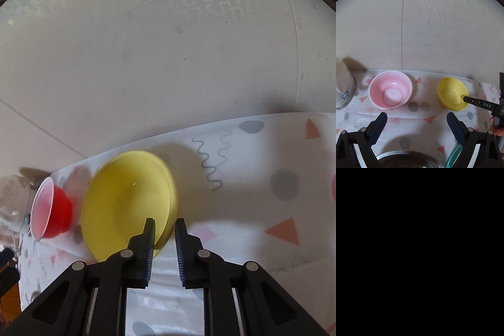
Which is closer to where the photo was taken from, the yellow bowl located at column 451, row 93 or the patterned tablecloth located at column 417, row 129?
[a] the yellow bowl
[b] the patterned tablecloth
b
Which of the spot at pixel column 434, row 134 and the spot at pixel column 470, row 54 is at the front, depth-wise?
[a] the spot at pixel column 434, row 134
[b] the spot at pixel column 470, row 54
a
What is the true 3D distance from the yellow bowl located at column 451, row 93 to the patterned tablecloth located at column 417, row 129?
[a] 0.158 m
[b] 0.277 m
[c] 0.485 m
a
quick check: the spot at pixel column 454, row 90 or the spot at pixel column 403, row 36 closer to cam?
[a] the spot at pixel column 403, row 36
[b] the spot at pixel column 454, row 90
a
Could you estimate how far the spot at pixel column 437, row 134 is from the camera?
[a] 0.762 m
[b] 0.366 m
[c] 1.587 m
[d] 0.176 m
d
